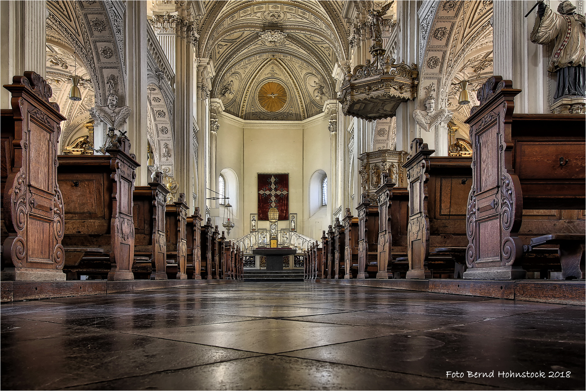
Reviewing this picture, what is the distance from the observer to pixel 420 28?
10258 millimetres

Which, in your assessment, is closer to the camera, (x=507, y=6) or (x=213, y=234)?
(x=507, y=6)

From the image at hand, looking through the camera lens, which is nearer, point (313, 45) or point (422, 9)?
point (422, 9)

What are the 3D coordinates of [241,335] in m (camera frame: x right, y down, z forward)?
(-0.13, 0.34, 1.17)

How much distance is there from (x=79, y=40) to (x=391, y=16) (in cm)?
981

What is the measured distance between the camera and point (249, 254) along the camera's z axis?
23484 millimetres

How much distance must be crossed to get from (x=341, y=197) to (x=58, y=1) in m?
13.3

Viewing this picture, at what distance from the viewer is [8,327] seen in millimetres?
1372

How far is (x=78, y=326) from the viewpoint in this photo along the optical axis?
1382 mm

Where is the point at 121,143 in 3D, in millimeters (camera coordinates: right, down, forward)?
(-1874, -563, 5246)

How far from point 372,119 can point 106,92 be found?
20.3ft

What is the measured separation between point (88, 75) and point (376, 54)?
12069 mm

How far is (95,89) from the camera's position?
1031 centimetres

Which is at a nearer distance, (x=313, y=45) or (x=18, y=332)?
(x=18, y=332)

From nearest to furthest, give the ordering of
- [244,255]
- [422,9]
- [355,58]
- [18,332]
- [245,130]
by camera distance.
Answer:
[18,332]
[422,9]
[355,58]
[244,255]
[245,130]

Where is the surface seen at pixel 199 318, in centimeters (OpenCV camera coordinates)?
(-31, 41, 162)

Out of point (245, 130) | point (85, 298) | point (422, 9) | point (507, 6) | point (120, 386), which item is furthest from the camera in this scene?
point (245, 130)

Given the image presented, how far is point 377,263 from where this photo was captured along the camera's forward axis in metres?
7.50

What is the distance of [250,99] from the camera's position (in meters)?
28.5

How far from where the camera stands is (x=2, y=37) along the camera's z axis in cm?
537

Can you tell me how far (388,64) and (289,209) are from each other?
59.5 feet

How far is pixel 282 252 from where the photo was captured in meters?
21.8

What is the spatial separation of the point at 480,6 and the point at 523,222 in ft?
28.7
